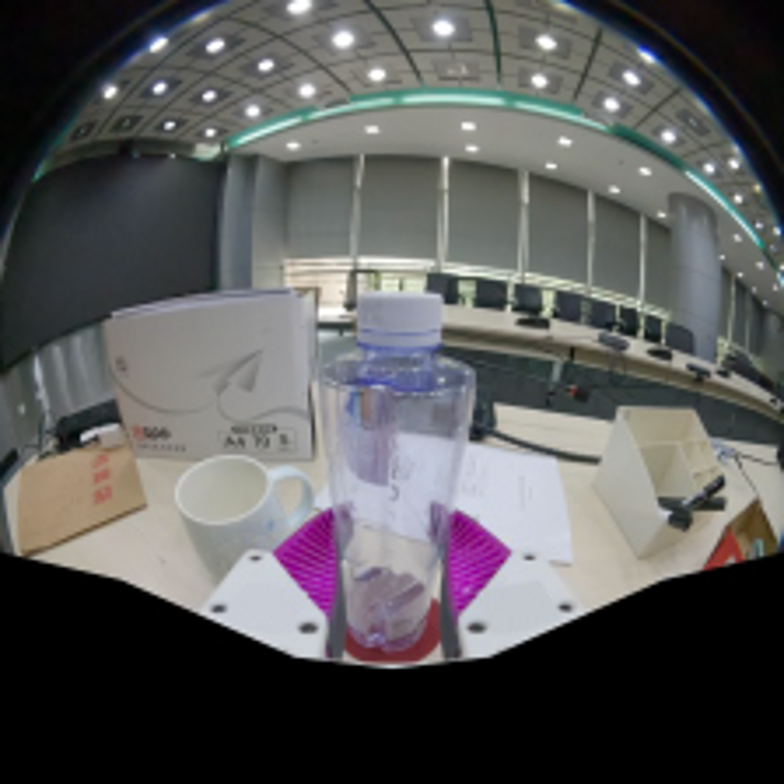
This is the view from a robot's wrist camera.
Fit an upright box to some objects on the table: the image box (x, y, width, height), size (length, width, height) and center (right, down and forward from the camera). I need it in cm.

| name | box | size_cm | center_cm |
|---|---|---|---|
| white mug | [175, 455, 140, 126] | [9.9, 8.6, 9.8] | [-12.5, 11.5, 21.8] |

